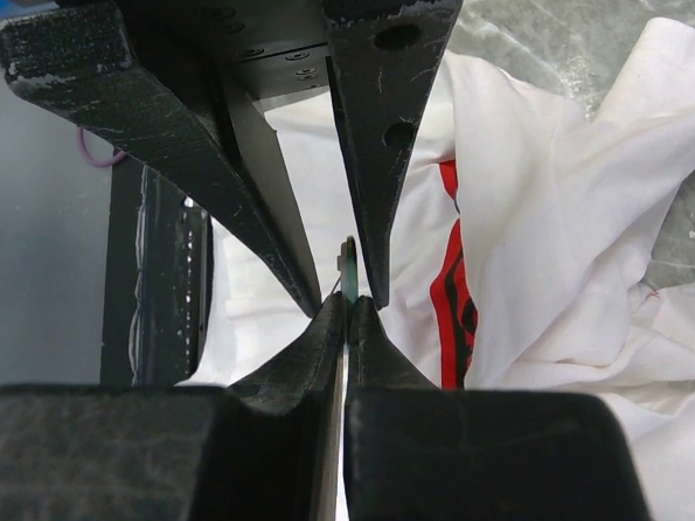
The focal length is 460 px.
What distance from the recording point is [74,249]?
0.529 m

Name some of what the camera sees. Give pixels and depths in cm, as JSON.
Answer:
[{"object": "brooch", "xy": [349, 266], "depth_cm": 15.3}]

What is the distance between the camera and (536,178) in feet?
0.756

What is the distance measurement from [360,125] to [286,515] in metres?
0.075

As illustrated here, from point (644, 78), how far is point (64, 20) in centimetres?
30.5

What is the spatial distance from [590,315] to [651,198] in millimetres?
70

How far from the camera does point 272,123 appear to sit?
1.352ft

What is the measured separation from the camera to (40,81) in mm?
70

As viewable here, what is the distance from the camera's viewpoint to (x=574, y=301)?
0.222 metres

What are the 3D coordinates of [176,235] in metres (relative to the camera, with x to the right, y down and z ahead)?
(-0.167, -0.025, 0.456)

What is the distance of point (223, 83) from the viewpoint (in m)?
0.108

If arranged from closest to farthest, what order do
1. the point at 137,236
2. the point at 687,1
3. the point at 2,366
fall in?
the point at 687,1 → the point at 137,236 → the point at 2,366

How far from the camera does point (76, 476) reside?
3.2 cm

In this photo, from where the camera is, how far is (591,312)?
0.726ft

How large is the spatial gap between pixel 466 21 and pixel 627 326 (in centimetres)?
26.0

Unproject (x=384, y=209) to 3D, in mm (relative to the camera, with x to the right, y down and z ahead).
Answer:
(10, -14, 127)

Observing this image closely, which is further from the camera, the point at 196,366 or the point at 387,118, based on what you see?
the point at 196,366

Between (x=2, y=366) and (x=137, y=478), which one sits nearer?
(x=137, y=478)
